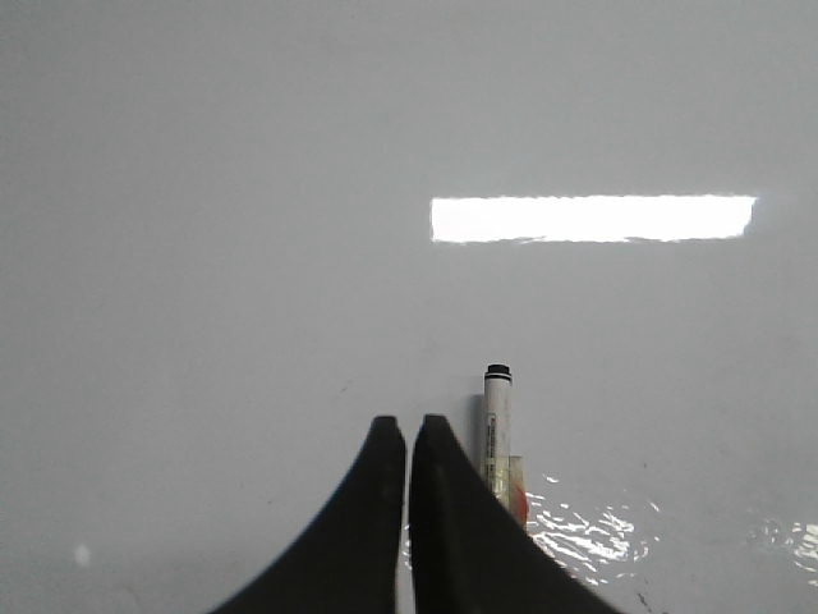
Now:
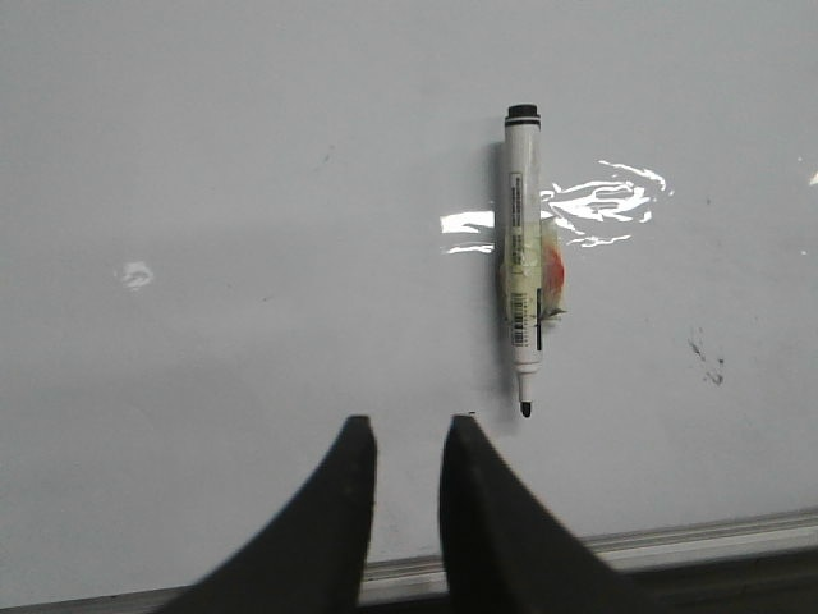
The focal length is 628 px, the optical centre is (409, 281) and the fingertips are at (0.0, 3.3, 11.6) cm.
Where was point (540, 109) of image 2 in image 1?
[511, 370]
